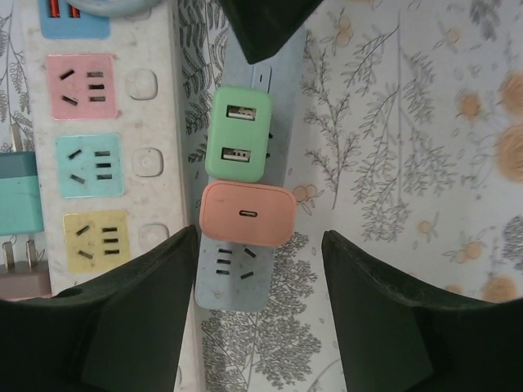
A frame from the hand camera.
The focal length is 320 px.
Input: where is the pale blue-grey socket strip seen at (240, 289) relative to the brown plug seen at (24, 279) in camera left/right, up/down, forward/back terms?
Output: right 122mm; down 7mm; forward 8mm
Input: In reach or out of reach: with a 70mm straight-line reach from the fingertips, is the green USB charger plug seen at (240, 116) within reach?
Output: yep
